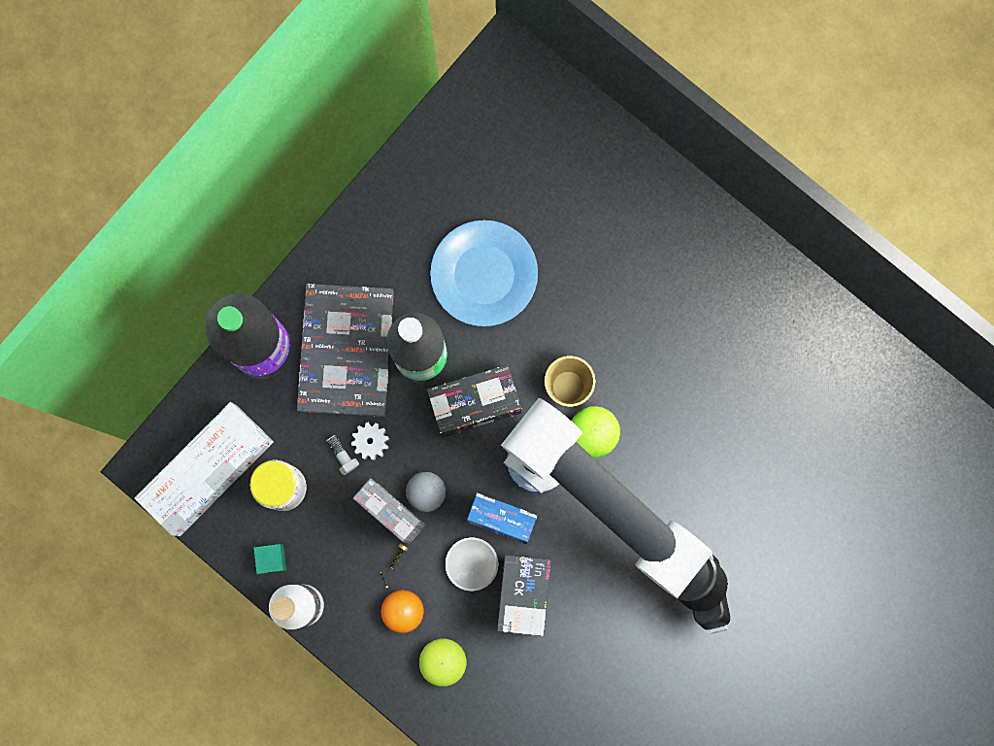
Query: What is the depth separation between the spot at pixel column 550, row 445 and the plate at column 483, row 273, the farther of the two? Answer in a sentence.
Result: My estimate is 1.5 feet.
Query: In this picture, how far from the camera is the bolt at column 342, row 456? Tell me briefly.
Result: 8.4 feet.
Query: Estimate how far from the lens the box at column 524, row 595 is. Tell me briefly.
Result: Looks like 7.9 feet.
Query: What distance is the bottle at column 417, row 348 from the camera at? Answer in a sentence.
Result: That's 7.7 feet.
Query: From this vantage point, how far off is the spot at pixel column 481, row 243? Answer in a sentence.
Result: It's 8.5 feet away.
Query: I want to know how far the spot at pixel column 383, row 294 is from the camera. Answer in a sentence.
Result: The spot at pixel column 383, row 294 sits about 8.5 feet away.
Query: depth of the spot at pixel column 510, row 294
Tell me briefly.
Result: 8.5 feet.
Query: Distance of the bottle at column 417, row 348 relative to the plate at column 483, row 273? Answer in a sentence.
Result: It's about 0.9 feet.
